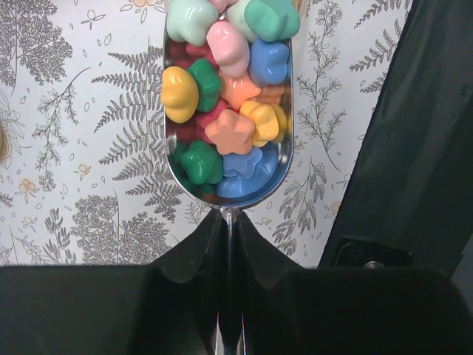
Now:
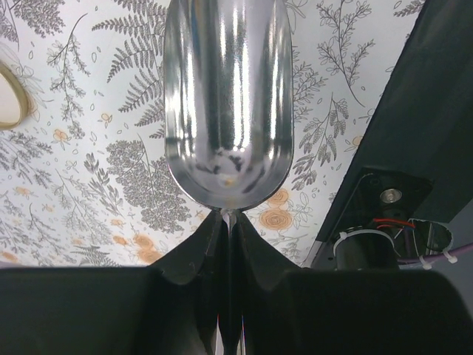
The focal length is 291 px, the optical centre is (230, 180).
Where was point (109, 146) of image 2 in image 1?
[79, 201]
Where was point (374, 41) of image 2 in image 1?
[346, 112]
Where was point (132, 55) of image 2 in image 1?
[125, 107]
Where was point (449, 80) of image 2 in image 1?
[412, 150]
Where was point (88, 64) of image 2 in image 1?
[78, 113]
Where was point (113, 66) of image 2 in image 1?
[103, 117]
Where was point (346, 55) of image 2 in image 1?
[322, 122]
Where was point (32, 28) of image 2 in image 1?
[33, 76]
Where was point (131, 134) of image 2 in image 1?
[106, 188]
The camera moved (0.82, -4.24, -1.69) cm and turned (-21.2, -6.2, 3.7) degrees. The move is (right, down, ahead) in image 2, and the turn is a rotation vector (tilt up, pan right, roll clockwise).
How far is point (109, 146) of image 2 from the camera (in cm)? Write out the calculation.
Same point in image 1: (79, 201)
Lens distortion: small
With the camera's turn undone = (79, 201) rotated by (21.2, 6.2, -3.7) degrees = (111, 101)
Shift in y = 101 - 146 = -45 px
Pixels from centre = 101 - 180 = -79 px
Depth = (focal length * move down - pixels from centre * move ahead) / shift = (291 * (-4.24) - (-79) * (-1.69)) / (-45) = (-1233.84 - 133.51) / (-45) = -1367.35 / (-45) = 30.4 cm
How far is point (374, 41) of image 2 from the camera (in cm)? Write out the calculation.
Same point in image 1: (346, 112)
Lens distortion: small
With the camera's turn undone = (346, 112) rotated by (21.2, 6.2, -3.7) degrees = (402, -39)
Shift in y = -39 - 41 = -80 px
Pixels from centre = -39 - 180 = -219 px
Depth = (focal length * move down - pixels from centre * move ahead) / shift = (291 * (-4.24) - (-219) * (-1.69)) / (-80) = (-1233.84 - 370.11) / (-80) = -1603.95 / (-80) = 20.0 cm
